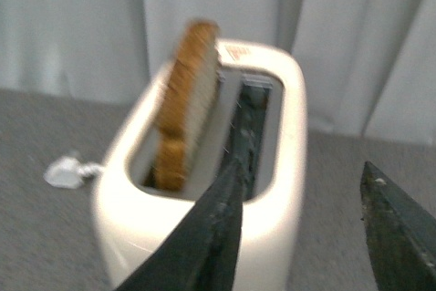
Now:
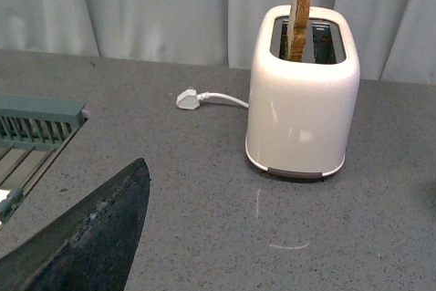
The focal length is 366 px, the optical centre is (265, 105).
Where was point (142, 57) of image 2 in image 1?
[37, 87]
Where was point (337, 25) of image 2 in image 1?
[281, 84]
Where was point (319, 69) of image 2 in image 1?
hidden
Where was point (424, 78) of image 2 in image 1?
[423, 139]
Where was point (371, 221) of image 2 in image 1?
out of view
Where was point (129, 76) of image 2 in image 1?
[6, 119]
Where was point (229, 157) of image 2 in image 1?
out of view
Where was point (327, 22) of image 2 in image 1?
[267, 76]
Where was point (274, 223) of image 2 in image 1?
out of view
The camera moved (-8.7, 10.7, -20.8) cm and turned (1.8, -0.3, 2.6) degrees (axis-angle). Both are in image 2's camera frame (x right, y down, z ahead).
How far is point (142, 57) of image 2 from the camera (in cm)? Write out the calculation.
In image 1: (37, 87)
Lens distortion: small
With the camera's turn undone = (37, 87) rotated by (-1.8, 0.3, -2.6) degrees = (39, 109)
Parallax in x = 39 - 142 = -103 px
Pixels from centre = 39 - 265 = -226 px
Depth = (focal length * move right - pixels from centre * move ahead) / parallax = (366 * (-8.7) - (-226) * (-20.8)) / (-103) = (-3184.2 - 4700.8) / (-103) = -7885 / (-103) = 76.6 cm
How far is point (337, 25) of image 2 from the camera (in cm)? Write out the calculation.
In image 1: (281, 84)
Lens distortion: small
With the camera's turn undone = (281, 84) rotated by (-1.8, 0.3, -2.6) degrees = (282, 95)
Parallax in y = 95 - 25 = 70 px
Pixels from centre = 95 - 105 = -10 px
Depth = (focal length * move down - pixels from centre * move ahead) / parallax = (366 * 10.7 - (-10) * (-20.8)) / 70 = (3916.2 - 208) / 70 = 3708.2 / 70 = 53.0 cm
